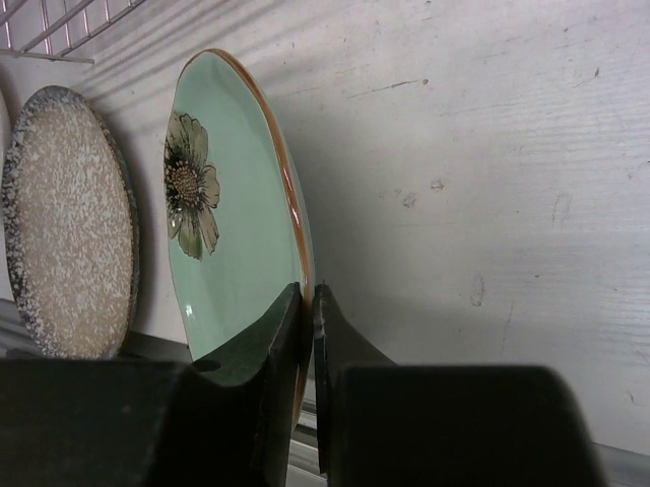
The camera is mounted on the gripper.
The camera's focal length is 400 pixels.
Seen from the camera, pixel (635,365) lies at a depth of 14.7 centimetres.
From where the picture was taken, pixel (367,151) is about 20.3 centimetres away.
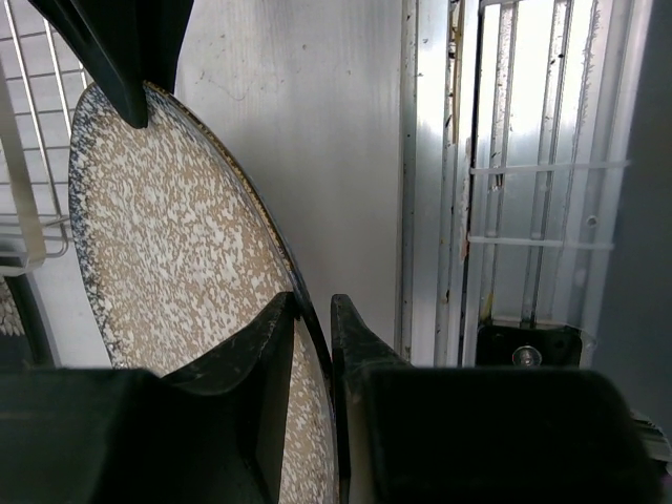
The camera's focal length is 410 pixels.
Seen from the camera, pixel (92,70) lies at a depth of 16.2 centimetres.
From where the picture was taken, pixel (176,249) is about 21.3 centimetres away.
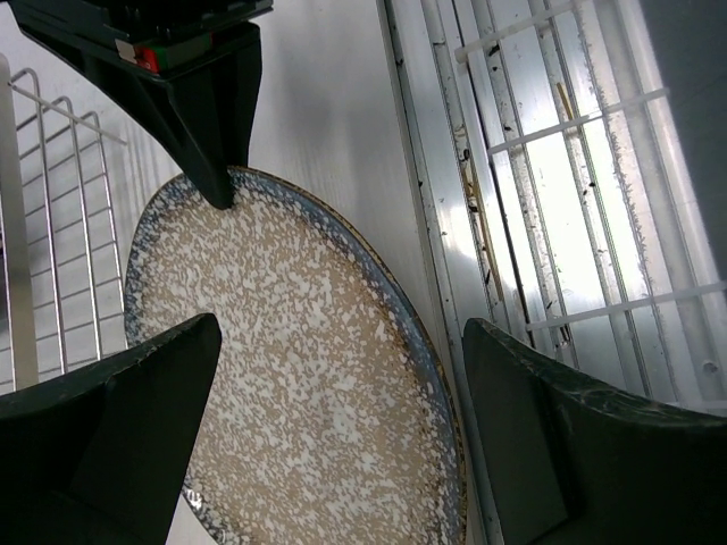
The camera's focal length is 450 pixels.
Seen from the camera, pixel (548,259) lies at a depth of 24.1 centimetres.
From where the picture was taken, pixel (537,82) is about 24.8 centimetres away.
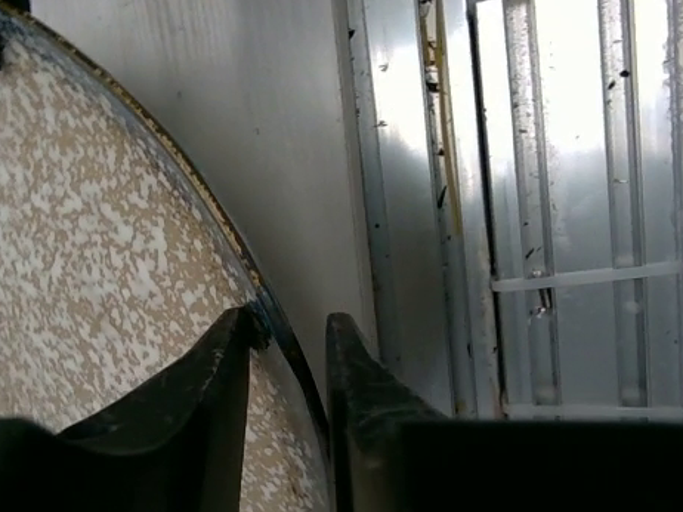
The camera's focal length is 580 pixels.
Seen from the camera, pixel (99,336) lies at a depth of 19.9 centimetres.
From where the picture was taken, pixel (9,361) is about 24.1 centimetres away.
